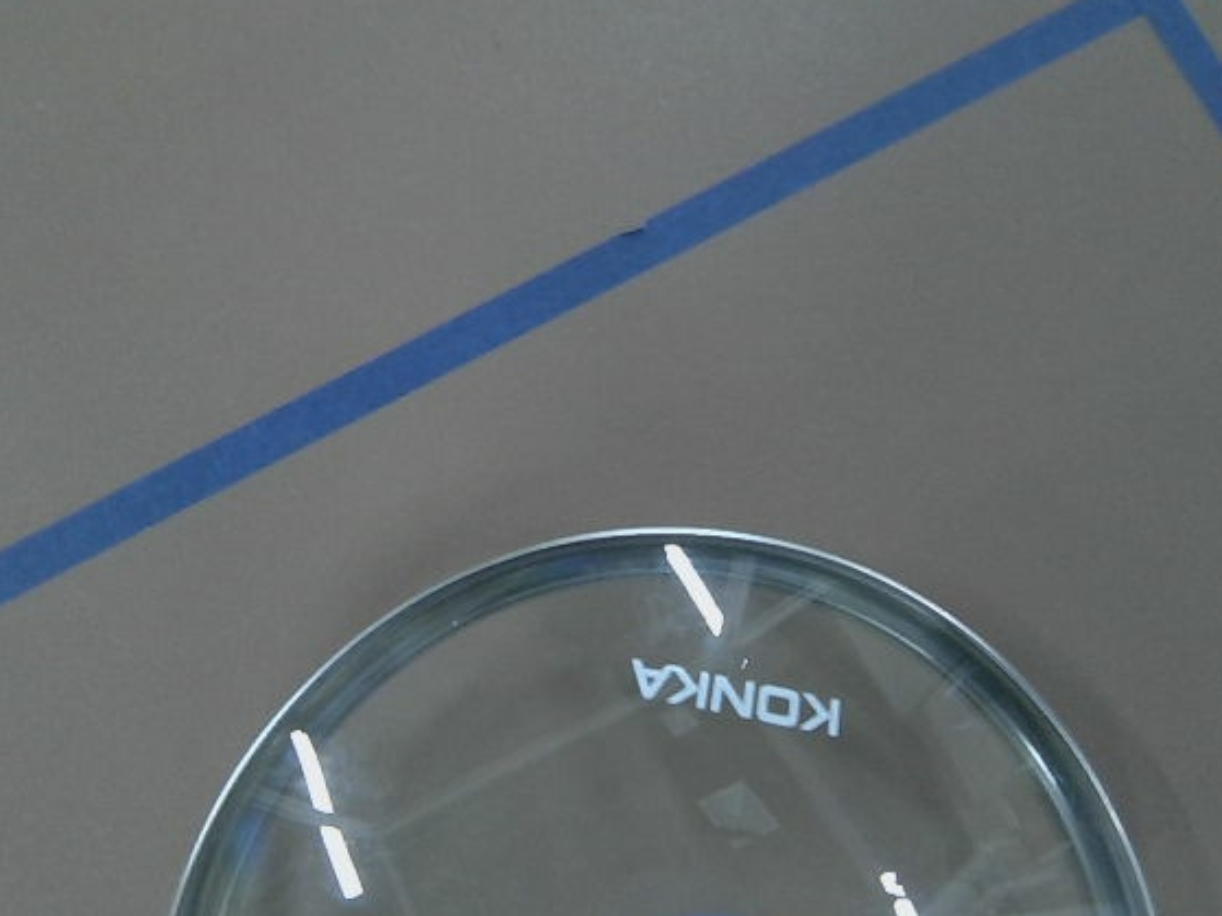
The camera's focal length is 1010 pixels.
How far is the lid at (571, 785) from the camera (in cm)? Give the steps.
Physical span ≈ 16.6 cm
Endpoints: (228, 785), (1098, 785)
Apparent span = 1098 - 228 = 870 px
Depth = focal length * physical span / apparent span = 1010 * 16.6 / 870 = 19.3 cm
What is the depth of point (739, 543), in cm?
20.3
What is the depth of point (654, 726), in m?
0.20
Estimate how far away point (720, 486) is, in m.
0.22
